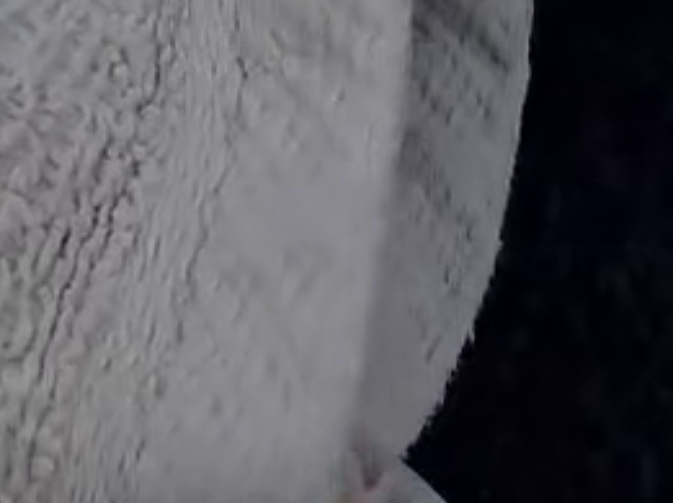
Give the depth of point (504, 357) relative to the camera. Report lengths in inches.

approx. 4.9 in

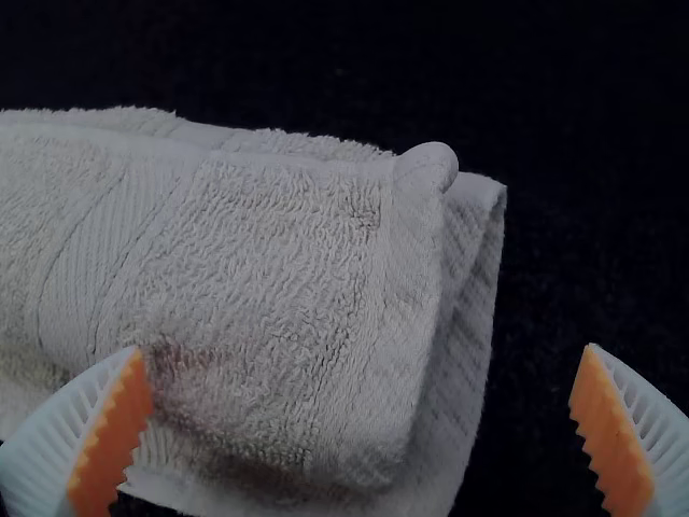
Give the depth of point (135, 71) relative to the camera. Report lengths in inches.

approx. 7.7 in

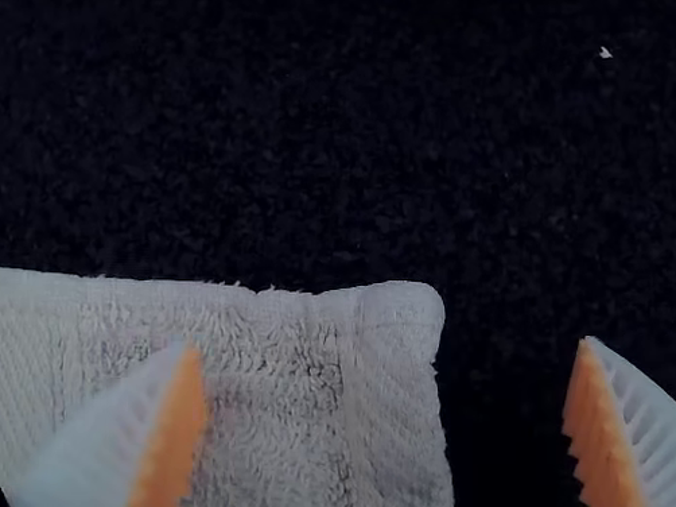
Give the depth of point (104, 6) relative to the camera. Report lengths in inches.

approx. 5.5 in

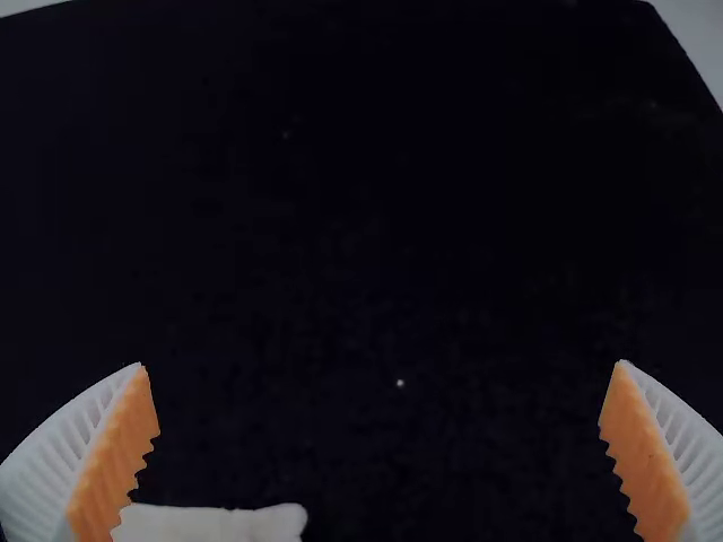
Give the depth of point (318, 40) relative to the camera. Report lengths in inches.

approx. 15.4 in

